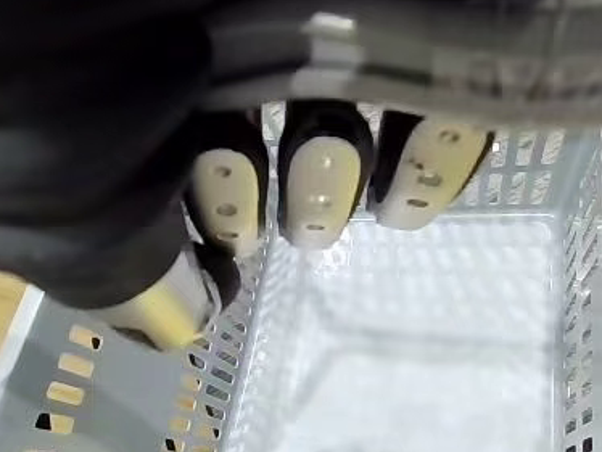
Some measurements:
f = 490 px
(1) Would you say point <79, 219> sits under 13 cm away from the camera?
Solution: yes
(2) the depth at point <498, 330>? Roughly is fine.
Solution: 31 cm
(3) Looking at this photo, what's the depth of point <462, 303>? Roughly is fine.
Solution: 33 cm
(4) What is the depth value of point <239, 213>? Roughly is fine.
Solution: 9 cm
(5) Give me the direct distance from point <239, 213> to point <462, 303>. Roughly is fine.
Solution: 26 cm
(6) Kindly provide the distance between point <79, 219> and point <498, 330>. Roughly is fine.
Solution: 30 cm
(7) How far is point <296, 280> from where the picture was taken? Roughly is fine.
Solution: 36 cm
(8) Guess how far point <242, 340> is from the lens. Roughly is fine.
Solution: 35 cm
